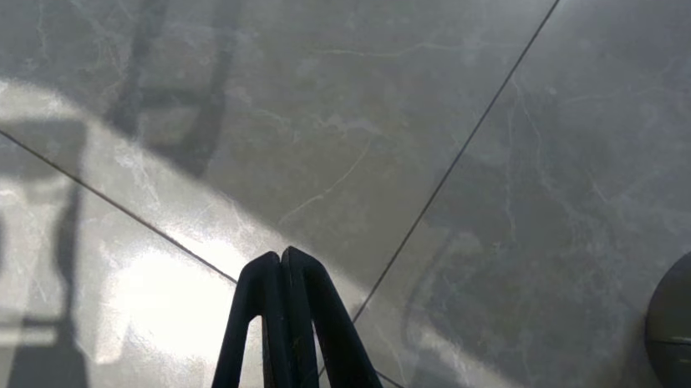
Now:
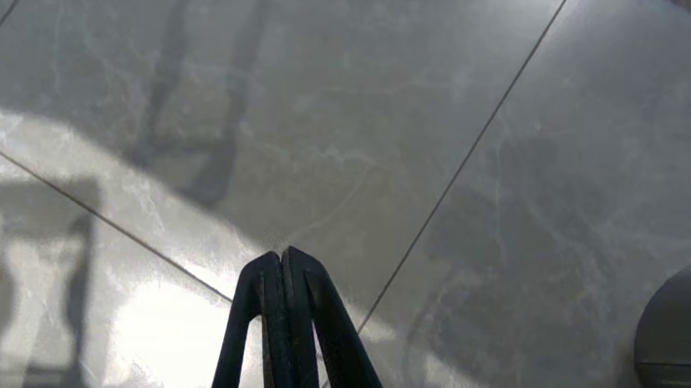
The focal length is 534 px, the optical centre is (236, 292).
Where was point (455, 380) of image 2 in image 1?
[460, 359]
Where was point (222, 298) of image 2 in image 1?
[219, 274]
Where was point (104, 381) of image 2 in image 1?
[99, 360]
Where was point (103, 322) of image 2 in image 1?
[96, 299]
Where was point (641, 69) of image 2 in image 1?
[665, 29]
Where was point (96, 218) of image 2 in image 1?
[88, 191]
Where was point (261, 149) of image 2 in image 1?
[260, 117]
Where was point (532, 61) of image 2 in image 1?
[549, 21]
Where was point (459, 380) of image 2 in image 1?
[463, 359]
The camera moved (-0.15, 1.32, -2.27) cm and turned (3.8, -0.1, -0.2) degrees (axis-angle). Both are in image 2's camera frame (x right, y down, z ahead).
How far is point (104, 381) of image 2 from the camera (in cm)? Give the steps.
In image 1: (99, 360)
Lens distortion: small
Without the rotation = (99, 360) rotated by (-3.8, 0.1, 0.2) degrees = (98, 396)
Parallax in y = 396 − 381 = 15 px
Pixels from centre = 396 − 292 = 104 px
Depth = (focal length × move down − pixels from centre × move ahead) ÷ parallax = (534 × 1.32 − 104 × (-2.27)) ÷ 15 = (704.88 − (-236.08)) ÷ 15 = 940.96 ÷ 15 = 62.7 cm
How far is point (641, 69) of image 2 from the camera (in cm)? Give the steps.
In image 1: (665, 29)
Lens distortion: too large to triangulate
Depth ≈ 64.0 cm
